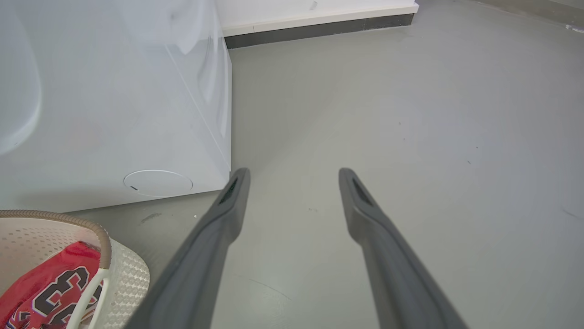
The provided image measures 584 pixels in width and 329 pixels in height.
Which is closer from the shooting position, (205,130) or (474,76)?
(205,130)

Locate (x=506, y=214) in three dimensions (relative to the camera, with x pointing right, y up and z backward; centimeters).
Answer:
(42.8, -10.4, -42.9)

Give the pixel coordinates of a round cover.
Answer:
[158, 183]

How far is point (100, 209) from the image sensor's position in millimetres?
489

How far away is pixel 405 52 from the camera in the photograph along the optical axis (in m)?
0.744

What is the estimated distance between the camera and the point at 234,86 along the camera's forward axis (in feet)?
2.350

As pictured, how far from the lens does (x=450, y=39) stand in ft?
2.543

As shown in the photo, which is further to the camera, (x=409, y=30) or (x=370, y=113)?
(x=409, y=30)

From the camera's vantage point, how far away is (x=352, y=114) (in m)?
0.609

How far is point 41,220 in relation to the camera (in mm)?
332

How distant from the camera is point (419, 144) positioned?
1.768 feet

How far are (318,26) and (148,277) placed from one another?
2.883 ft

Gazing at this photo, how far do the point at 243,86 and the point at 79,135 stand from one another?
0.487 m

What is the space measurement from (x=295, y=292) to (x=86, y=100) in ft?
1.337

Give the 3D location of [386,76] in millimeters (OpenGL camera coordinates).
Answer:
(292, 262, -683)

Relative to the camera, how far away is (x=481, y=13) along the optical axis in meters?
0.865

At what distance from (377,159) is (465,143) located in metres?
0.220

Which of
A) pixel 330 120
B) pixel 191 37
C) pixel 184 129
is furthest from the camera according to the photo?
pixel 330 120
